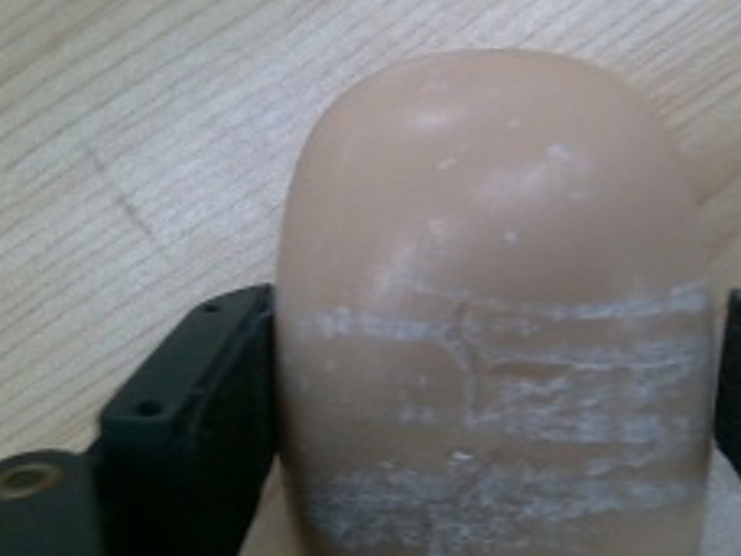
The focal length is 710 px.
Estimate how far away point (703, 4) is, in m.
0.102
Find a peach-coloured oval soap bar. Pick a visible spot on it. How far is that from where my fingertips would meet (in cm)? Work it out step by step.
Where the fingertips would meet: at (489, 372), depth ≈ 11.4 cm
Peach-coloured oval soap bar: at (492, 313), depth ≈ 7.2 cm
Forward = object depth − fingertip depth = 7.2 − 11.4 = -4.2 cm
Right of the fingertips ≈ -0.3 cm
Down from the fingertips ≈ -0.9 cm
Straight-line distance = √(forward² + right² + down²) = √((-4.2)² + (-0.3)² + (-0.9)²) = 4.3 cm
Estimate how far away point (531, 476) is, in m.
0.076
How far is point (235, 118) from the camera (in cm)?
10.6
